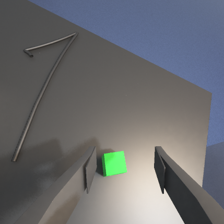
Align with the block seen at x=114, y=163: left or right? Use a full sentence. To center on the block seen at x=114, y=163, the arm must translate left.
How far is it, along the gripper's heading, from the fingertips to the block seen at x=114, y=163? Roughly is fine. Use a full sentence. Looking down the gripper's axis, the fingertips are behind the block seen at x=114, y=163 by 0.05 meters.
